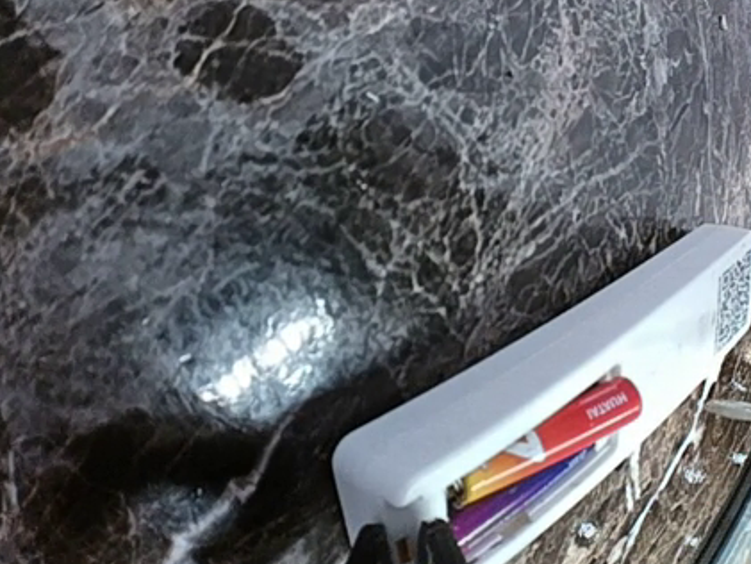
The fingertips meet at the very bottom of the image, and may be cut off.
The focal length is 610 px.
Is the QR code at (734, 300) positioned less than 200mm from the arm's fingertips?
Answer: Yes
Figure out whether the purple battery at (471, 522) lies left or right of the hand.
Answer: Right
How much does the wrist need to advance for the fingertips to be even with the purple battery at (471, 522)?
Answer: 7mm
